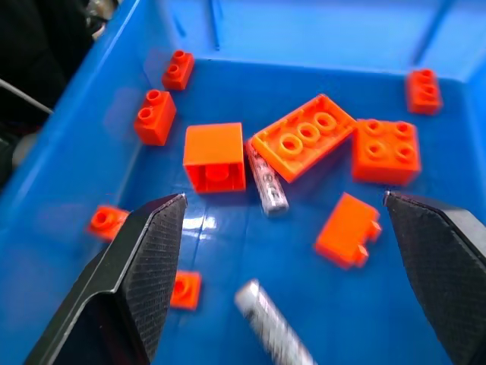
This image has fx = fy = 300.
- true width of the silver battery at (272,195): 0.013 metres
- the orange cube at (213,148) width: 0.033 metres
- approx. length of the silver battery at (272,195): 0.040 metres
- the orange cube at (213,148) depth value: 0.168 metres
